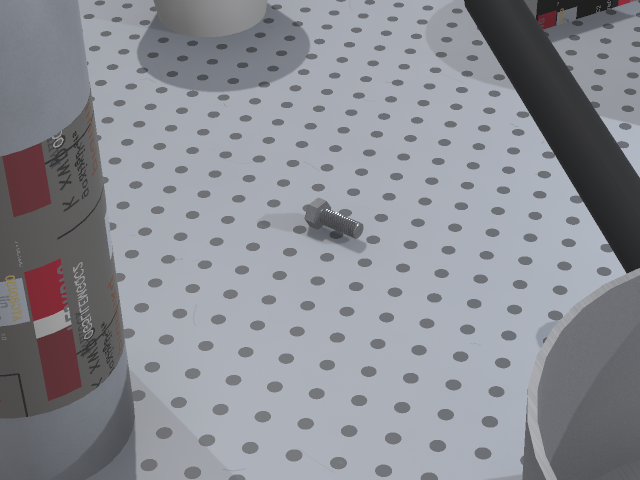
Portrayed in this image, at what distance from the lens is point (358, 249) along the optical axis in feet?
2.089

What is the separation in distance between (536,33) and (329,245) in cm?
14.6

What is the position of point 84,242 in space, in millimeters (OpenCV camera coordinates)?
(-80, 1, 473)

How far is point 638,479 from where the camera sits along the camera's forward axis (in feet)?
1.692

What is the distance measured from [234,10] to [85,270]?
343mm

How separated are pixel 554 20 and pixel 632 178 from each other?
12.47 inches

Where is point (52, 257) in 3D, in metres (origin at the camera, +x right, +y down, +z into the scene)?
(-0.089, 0.006, 0.463)

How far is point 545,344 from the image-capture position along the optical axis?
1.443 ft

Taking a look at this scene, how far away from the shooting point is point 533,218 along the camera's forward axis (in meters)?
0.653

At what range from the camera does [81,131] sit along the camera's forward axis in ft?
1.490

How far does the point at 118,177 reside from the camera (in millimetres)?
687

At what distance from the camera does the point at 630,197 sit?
0.493 m

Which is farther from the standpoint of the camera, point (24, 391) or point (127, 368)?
point (127, 368)

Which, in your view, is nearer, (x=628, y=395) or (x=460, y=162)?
(x=628, y=395)

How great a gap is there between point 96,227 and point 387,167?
0.788 ft

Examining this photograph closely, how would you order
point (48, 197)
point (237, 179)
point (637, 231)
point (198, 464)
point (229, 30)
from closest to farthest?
point (48, 197), point (637, 231), point (198, 464), point (237, 179), point (229, 30)

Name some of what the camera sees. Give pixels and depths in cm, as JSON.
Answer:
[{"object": "bolt", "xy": [331, 219], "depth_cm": 64.2}]

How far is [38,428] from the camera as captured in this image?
0.501 metres
